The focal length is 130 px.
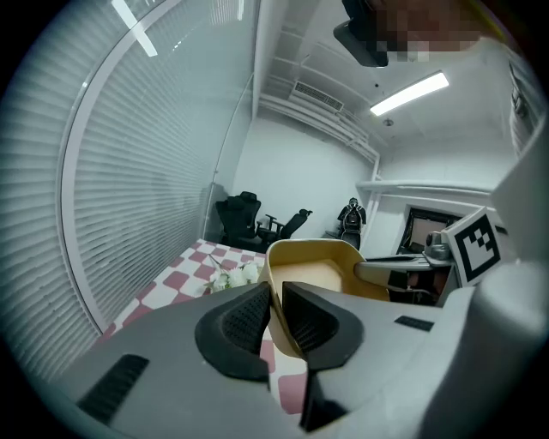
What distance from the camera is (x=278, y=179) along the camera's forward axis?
2.423 metres

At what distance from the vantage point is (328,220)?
277.5cm

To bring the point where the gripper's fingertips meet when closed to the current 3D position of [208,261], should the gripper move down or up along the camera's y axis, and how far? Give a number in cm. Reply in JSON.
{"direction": "down", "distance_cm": 12.6}

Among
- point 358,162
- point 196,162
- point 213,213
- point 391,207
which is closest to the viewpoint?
point 196,162

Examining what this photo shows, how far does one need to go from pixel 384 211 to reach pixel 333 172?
1438 millimetres

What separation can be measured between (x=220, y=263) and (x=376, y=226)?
318.4 centimetres

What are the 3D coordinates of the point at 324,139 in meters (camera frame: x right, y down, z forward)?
(1.088, -1.717, 2.425)

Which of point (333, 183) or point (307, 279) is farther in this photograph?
point (333, 183)

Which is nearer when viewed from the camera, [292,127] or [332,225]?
[292,127]

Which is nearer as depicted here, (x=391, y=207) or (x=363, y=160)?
(x=391, y=207)

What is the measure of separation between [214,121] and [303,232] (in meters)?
2.459

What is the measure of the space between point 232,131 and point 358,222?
2108 mm

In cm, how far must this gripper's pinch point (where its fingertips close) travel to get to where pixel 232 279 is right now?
28.0

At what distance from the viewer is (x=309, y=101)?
1.696 metres

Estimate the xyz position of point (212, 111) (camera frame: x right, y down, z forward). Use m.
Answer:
(-0.385, -0.675, 0.622)

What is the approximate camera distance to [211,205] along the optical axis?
4.123ft

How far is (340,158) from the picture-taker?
2.550 meters

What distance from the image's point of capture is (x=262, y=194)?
2.423m

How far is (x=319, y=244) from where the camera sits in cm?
15.6

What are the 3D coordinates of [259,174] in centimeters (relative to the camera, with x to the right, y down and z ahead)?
(-27.3, -83.4, 233.9)

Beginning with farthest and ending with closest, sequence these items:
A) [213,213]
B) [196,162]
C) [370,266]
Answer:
[213,213] > [196,162] > [370,266]

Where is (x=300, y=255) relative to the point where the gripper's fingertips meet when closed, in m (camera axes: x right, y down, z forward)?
(0.024, -0.009, 0.043)

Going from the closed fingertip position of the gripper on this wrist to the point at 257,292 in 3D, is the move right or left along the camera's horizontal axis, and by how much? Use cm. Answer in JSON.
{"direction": "left", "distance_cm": 2.0}

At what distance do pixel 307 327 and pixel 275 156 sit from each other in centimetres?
259.2

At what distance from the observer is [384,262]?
0.420 ft

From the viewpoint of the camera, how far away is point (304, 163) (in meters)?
2.451

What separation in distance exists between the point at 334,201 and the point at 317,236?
86.7cm
